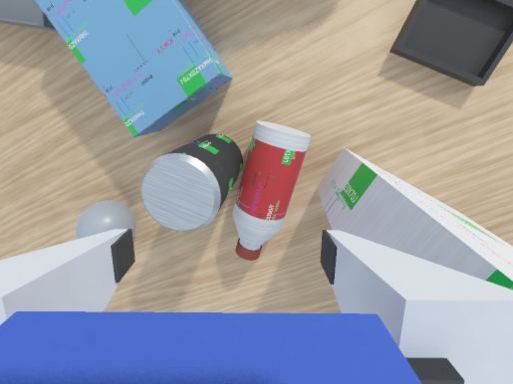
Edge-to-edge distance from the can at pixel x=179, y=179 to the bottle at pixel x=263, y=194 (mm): 4
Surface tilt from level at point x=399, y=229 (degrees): 90
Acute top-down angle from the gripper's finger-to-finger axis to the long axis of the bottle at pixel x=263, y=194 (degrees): 76
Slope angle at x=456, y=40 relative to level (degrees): 0
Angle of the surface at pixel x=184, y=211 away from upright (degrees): 90
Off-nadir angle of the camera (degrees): 21
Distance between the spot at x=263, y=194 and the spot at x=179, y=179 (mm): 93
